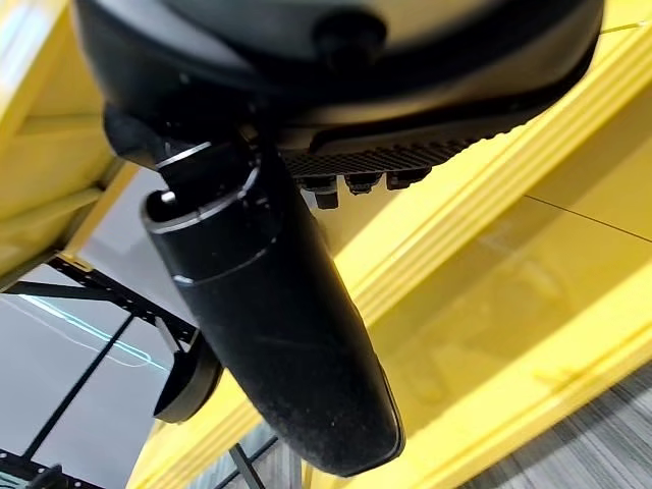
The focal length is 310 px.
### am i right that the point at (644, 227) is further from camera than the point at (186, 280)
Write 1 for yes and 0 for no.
1

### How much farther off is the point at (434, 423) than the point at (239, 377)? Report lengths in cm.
Roughly 48.0 cm.

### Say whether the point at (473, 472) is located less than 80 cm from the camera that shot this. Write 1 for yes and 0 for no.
1

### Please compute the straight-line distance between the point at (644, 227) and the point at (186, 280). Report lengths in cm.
Roughly 70.0 cm.

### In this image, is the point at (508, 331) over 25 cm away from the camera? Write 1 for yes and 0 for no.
1

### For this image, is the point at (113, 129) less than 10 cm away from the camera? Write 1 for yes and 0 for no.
1

